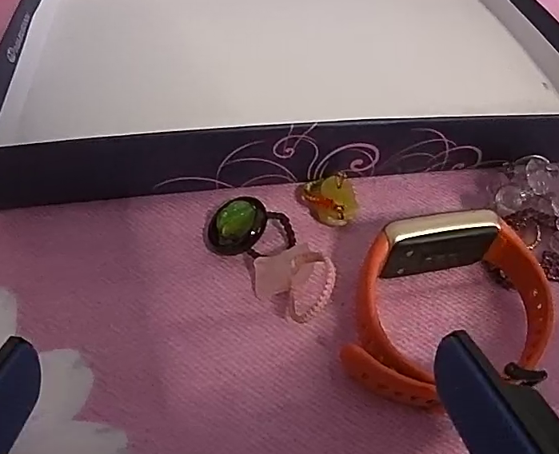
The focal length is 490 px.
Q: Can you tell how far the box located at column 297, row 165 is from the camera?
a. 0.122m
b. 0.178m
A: b. 0.178m
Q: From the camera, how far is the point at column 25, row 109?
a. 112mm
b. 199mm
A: b. 199mm
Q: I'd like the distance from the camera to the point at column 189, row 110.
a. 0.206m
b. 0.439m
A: a. 0.206m
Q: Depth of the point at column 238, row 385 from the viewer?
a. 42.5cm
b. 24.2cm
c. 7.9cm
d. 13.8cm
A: d. 13.8cm
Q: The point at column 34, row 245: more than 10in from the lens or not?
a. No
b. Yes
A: a. No
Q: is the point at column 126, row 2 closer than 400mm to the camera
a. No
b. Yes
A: b. Yes
